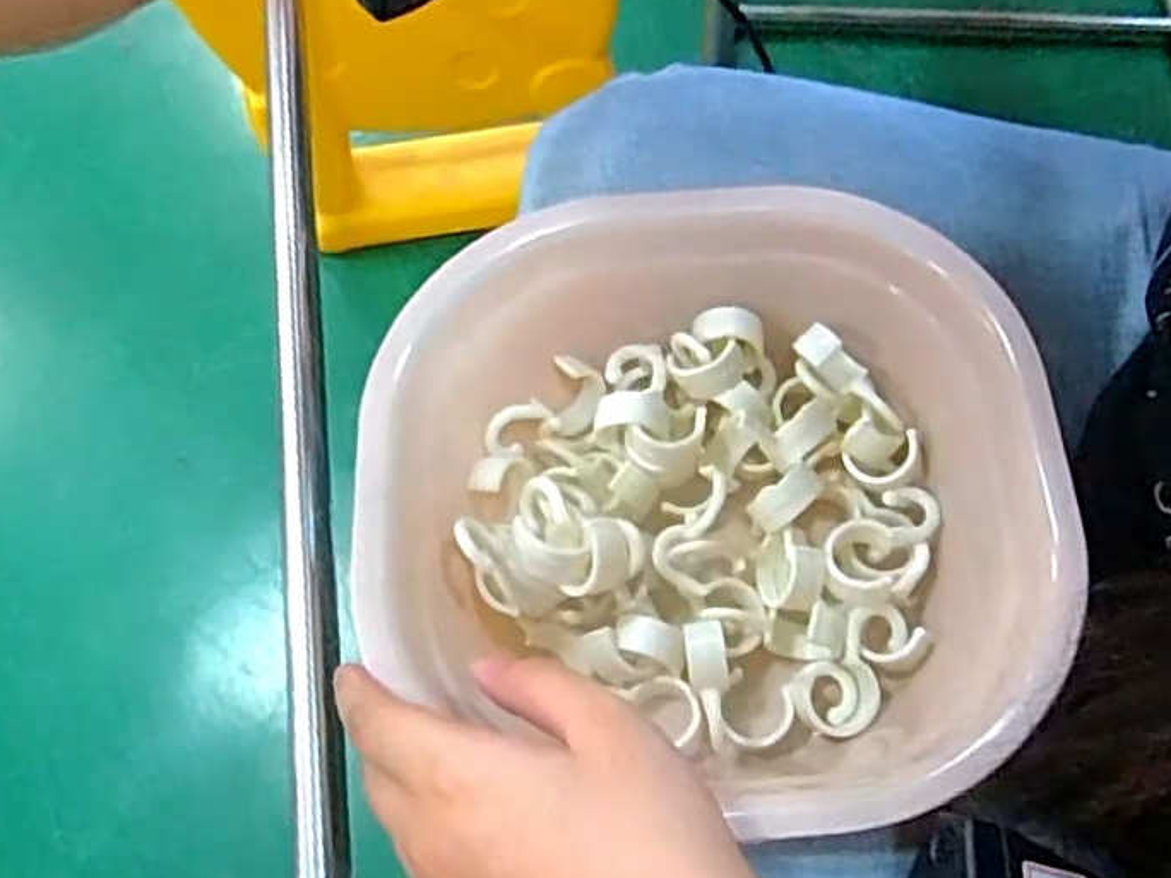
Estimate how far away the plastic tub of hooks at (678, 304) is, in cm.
37.8
